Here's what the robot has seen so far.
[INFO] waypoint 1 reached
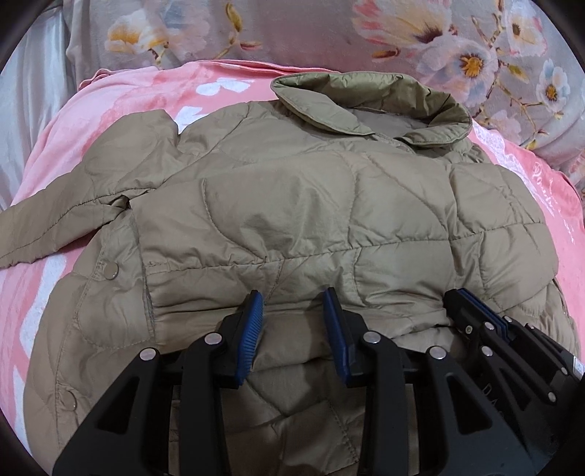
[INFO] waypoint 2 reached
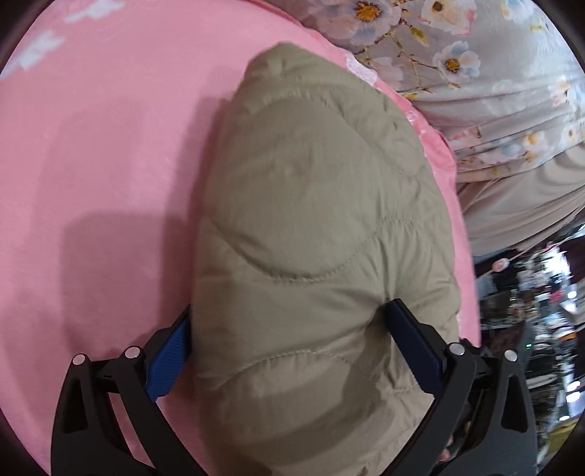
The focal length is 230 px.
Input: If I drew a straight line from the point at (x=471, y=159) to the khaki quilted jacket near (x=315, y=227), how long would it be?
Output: 0.951 m
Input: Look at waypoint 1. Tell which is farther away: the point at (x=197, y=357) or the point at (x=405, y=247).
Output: the point at (x=405, y=247)
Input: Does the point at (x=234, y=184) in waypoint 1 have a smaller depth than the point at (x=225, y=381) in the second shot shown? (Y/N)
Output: N
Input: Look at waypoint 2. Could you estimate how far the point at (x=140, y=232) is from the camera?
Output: 0.100 m
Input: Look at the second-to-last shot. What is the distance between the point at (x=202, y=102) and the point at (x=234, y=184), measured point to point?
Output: 0.291 m
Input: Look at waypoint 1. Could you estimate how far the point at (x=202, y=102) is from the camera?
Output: 0.309 m
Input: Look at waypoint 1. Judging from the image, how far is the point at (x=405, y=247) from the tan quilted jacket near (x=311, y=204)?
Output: 0.063 m
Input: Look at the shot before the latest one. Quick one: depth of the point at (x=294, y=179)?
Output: 0.129 m
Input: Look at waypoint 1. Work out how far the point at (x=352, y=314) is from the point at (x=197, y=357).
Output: 0.065 m
